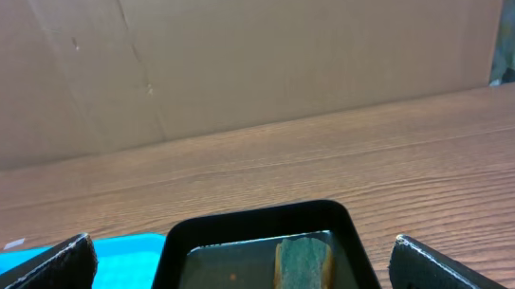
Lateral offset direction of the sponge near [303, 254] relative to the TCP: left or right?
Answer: right
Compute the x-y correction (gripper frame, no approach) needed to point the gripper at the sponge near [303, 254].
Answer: right by 5.7 centimetres, down by 14.4 centimetres
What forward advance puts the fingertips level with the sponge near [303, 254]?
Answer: around 14.1 centimetres
